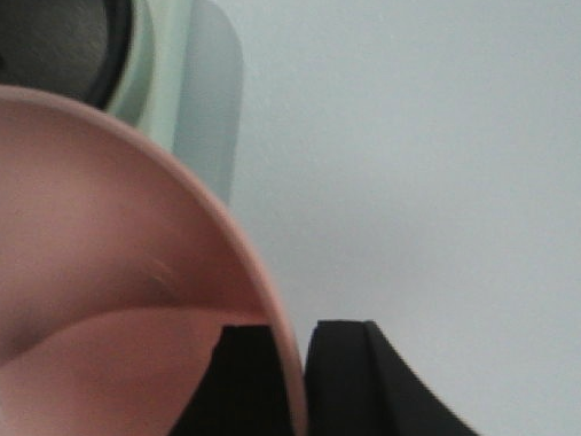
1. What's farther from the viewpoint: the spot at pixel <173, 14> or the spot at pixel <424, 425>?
The spot at pixel <173, 14>
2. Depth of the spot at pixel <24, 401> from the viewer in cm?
14.9 cm
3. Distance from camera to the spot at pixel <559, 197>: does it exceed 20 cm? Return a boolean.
True
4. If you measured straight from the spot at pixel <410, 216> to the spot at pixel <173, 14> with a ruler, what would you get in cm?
14.4 cm
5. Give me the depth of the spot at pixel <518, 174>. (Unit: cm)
27.0 cm
